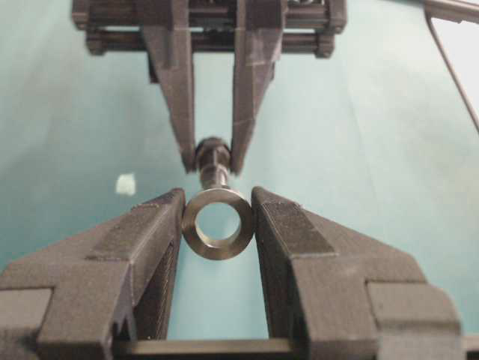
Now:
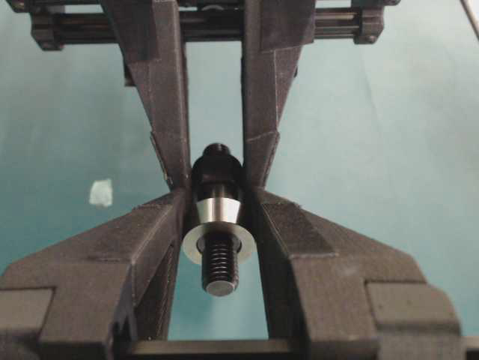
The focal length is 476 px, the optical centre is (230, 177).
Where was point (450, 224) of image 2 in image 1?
[408, 221]
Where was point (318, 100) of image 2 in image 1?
[297, 120]
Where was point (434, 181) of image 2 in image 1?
[395, 187]
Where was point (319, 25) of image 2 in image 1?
[288, 44]
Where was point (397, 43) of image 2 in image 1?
[366, 75]
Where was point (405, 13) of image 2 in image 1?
[373, 50]
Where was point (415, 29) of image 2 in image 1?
[381, 64]
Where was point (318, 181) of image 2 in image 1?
[296, 184]
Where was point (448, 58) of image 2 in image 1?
[410, 88]
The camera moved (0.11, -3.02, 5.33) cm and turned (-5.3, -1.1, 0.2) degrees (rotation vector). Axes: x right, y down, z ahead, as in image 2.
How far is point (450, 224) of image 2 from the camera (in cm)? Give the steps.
Same point in image 1: (408, 221)
Lens distortion: small
Without the rotation = (408, 221) rotated by (5.3, 1.1, -0.2) degrees = (418, 176)
Parallax in y = 176 − 224 = -48 px
Pixels from centre = 176 − 177 = -1 px
Depth = (focal length × move down − pixels from centre × move ahead) / parallax = (476 × (-3.02) − (-1) × 5.33) / (-48) = (-1437.52 − (-5.33)) / (-48) = -1432.19 / (-48) = 29.8 cm
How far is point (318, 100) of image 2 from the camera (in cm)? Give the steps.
Same point in image 1: (297, 120)
Lens distortion: small
Without the rotation = (297, 120) rotated by (5.3, 1.1, -0.2) degrees = (307, 74)
Parallax in y = 74 − 100 = -26 px
Pixels from centre = 74 − 177 = -103 px
Depth = (focal length × move down − pixels from centre × move ahead) / parallax = (476 × (-3.02) − (-103) × 5.33) / (-26) = (-1437.52 − (-548.99)) / (-26) = -888.53 / (-26) = 34.2 cm
